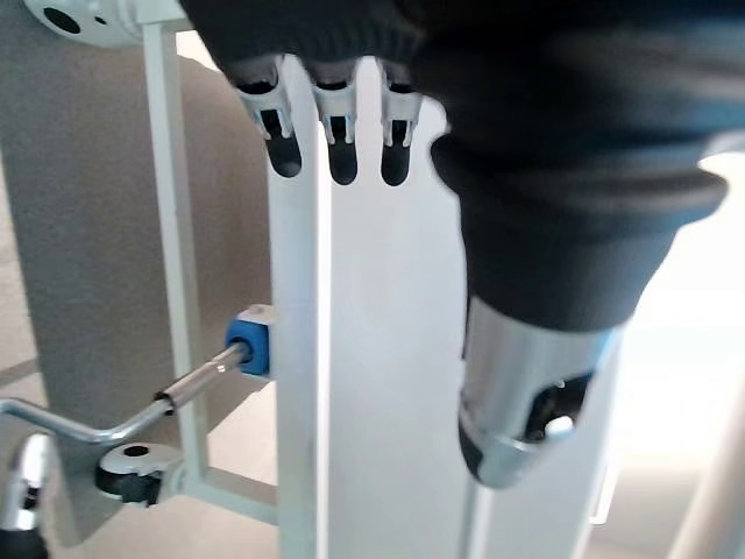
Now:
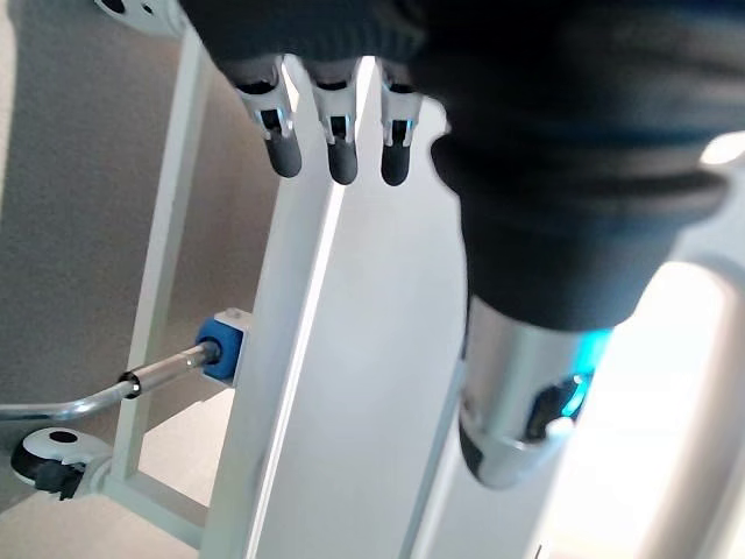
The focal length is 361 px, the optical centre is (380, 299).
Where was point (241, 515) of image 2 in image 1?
[306, 495]
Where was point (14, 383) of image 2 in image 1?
[79, 413]
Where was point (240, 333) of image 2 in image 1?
[265, 328]
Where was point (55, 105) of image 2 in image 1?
[40, 143]
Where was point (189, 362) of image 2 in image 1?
[220, 368]
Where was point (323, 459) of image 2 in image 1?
[369, 433]
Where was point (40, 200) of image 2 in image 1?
[53, 239]
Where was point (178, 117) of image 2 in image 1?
[158, 125]
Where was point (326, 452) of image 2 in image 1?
[370, 426]
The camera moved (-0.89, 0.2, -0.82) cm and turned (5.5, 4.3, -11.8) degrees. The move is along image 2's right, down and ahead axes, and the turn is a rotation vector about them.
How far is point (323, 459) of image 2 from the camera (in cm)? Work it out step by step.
In image 1: (369, 433)
Lens distortion: small
Without the rotation = (369, 433) rotated by (-5.5, -4.3, 11.8) degrees = (309, 467)
Parallax in x = 309 - 323 = -14 px
Pixels from centre = 309 - 380 = -71 px
Depth = (focal length * move right - pixels from centre * move ahead) / parallax = (361 * (-0.89) - (-71) * (-0.82)) / (-14) = (-321.29 - 58.22) / (-14) = -379.51 / (-14) = 27.1 cm
